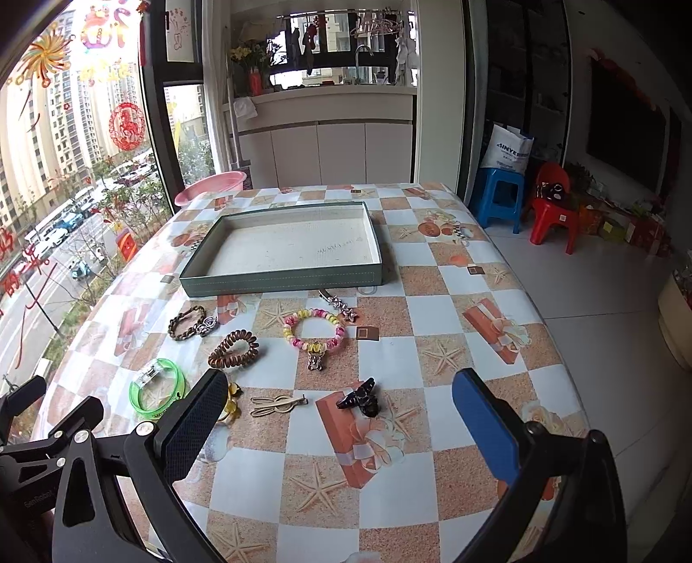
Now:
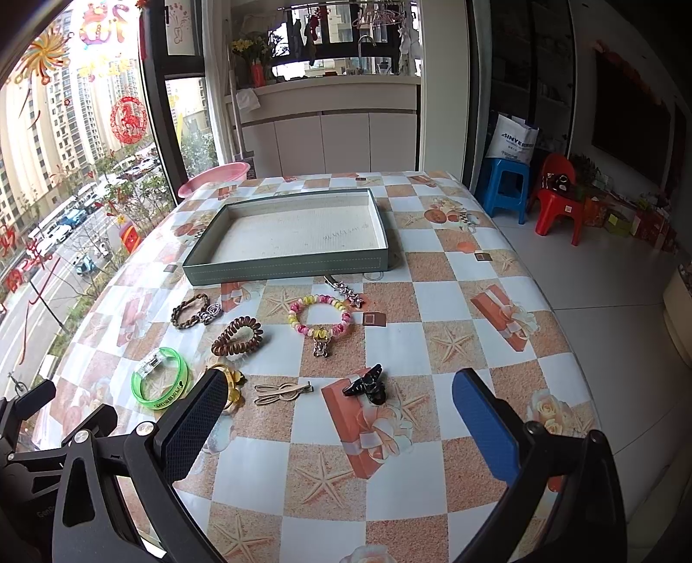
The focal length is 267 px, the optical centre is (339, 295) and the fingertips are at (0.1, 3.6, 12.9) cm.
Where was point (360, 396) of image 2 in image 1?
[353, 409]
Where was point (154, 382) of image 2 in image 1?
[152, 392]
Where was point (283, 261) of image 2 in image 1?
[278, 275]
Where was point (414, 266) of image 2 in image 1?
[407, 280]
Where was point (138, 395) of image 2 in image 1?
[136, 404]
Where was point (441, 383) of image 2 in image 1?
[433, 396]
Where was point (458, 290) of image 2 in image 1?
[450, 304]
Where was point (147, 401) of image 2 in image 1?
[145, 411]
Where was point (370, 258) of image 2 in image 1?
[364, 272]
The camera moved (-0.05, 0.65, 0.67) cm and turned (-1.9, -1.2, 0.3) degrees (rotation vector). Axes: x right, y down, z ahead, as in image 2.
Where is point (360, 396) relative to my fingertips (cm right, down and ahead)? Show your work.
Same point in image 1: (353, 409)
Lens distortion: small
Without the rotation = (353, 409) rotated by (1.9, 1.2, -0.3) degrees = (359, 399)
Shift in y = 399 − 396 = 3 px, too small to triangulate
Depth ≈ 22.7 cm
Right of the camera ≈ 1.9 cm
Down from the camera ≈ 9.0 cm
Offset = (right, down, depth) − fingertips = (1.9, 9.0, 22.7) − (0.1, 3.6, 12.9) = (1.8, 5.4, 9.8) cm
Would closing now pinch that exact spot? no
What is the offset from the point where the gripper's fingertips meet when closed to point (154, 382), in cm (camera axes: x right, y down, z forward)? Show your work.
Same point in image 1: (152, 392)
Lens distortion: too large to triangulate
Depth ≈ 24.1 cm
Right of the camera ≈ -21.2 cm
Down from the camera ≈ 9.9 cm
Offset = (right, down, depth) − fingertips = (-21.2, 9.9, 24.1) − (0.1, 3.6, 12.9) = (-21.3, 6.3, 11.2) cm
Would closing now pinch that exact spot? no
